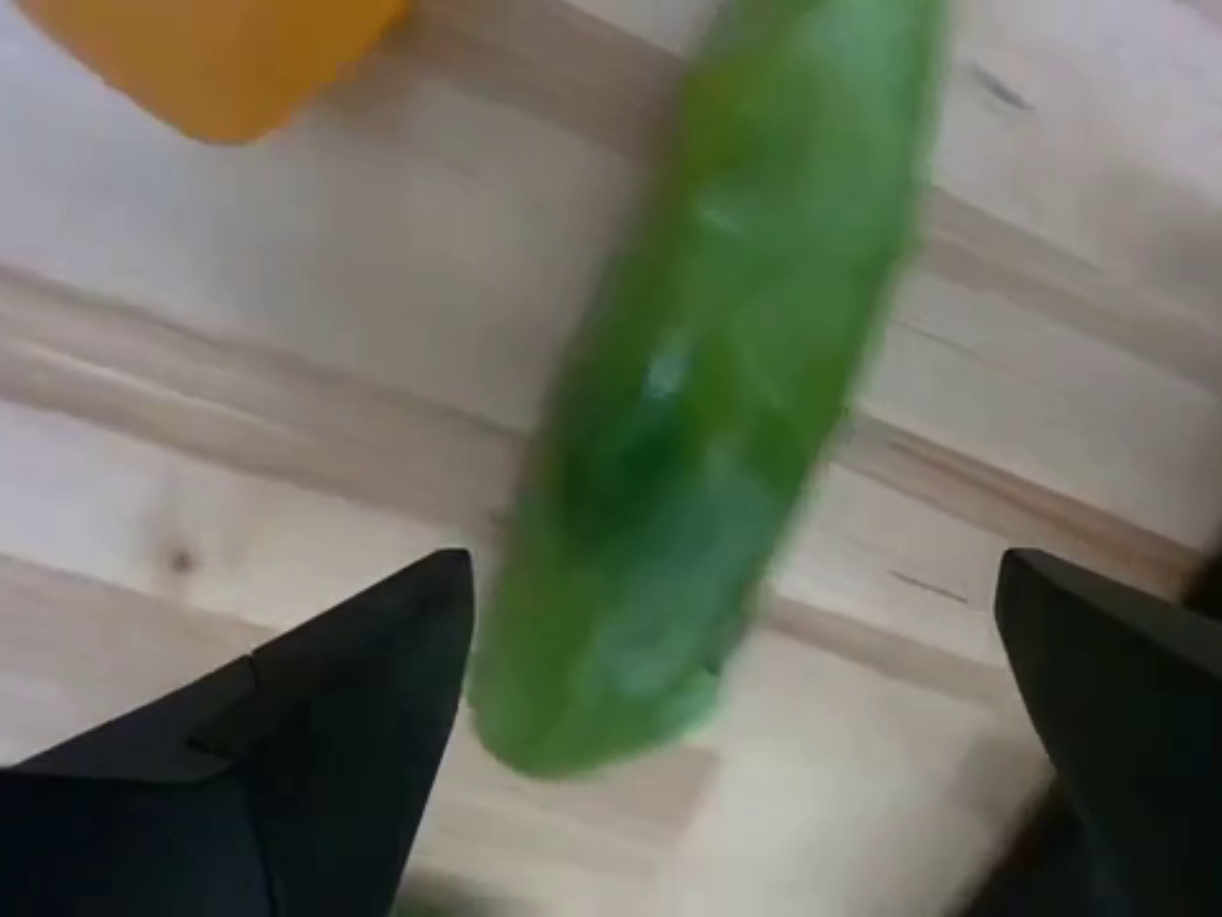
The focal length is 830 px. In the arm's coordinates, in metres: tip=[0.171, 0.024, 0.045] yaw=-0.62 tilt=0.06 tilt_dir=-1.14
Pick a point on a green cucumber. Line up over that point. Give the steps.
Green cucumber: at (706, 434)
Where the gripper would land: (735, 508)
Gap right in the image ≈ -0.005 m
Gap up in the image ≈ 0.014 m
Image right, in the arm's axes = (cos(yaw), sin(yaw)) = (cos(-0.62), sin(-0.62)) = (0.814, -0.581)
Image up, in the arm's axes = (-sin(yaw), cos(yaw)) = (0.581, 0.814)
Move = gap right × image right + gap up × image up = -0.005 × (0.814, -0.581) + 0.014 × (0.581, 0.814) = (0.004, 0.014) m
Goal = tip + move = (0.171, 0.024) + (0.004, 0.014) = (0.175, 0.038) m
Length of the move = √(0.004² + 0.014²) = 0.015 m
Lined up before the move (within 0.02 m)? 0.015 < 0.02, so yes
